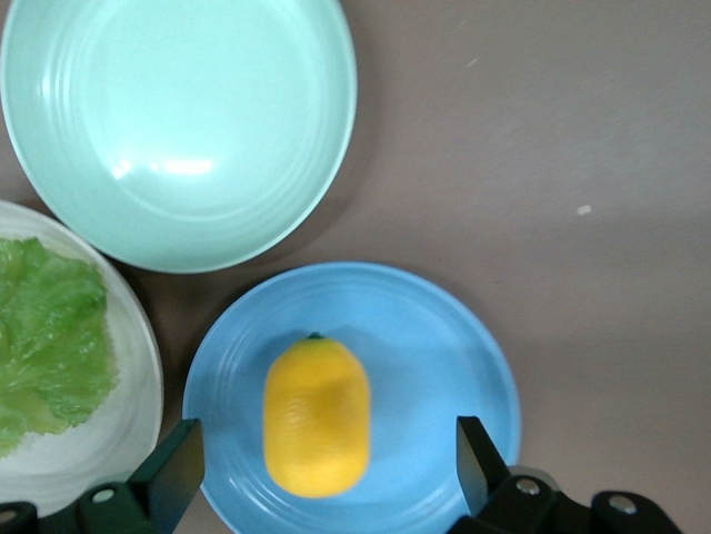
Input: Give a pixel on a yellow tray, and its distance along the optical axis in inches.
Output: Not in this picture
Input: Give a pixel on a lemon, and its distance along the optical axis in inches.
Output: <317, 416>, 8.6 inches
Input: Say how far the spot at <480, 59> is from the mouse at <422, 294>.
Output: No mouse visible
Input: What distance is the spot at <120, 416> from the camera at?
Output: About 10.8 inches
Input: How far does the spot at <690, 132> lie from the point of view of this shot?
Output: About 9.6 inches
Input: What's the distance to the blue plate at <444, 345> from the camera position?
Output: About 10.0 inches
